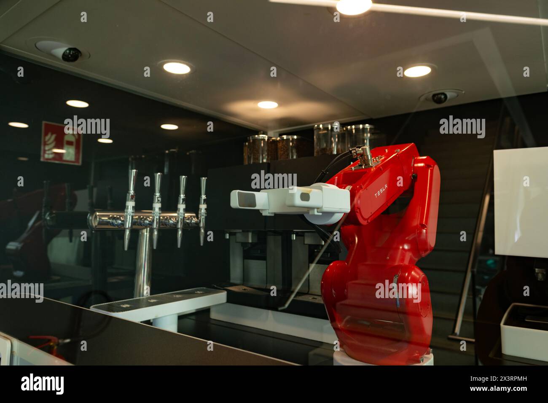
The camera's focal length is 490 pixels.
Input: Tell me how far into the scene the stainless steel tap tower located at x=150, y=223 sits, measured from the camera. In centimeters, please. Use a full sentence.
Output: The z-distance from the camera to the stainless steel tap tower located at x=150, y=223 is 173.5cm.
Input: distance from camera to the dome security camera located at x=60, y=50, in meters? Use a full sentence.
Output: In camera coordinates, the dome security camera located at x=60, y=50 has a depth of 1.722m.
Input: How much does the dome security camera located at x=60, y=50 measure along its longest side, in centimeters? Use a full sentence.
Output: The longest measurement of the dome security camera located at x=60, y=50 is around 16.1cm.
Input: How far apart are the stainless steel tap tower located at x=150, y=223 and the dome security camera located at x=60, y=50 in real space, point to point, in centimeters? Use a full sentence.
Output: Taking depth into account, the stainless steel tap tower located at x=150, y=223 and the dome security camera located at x=60, y=50 are 68.4cm apart.
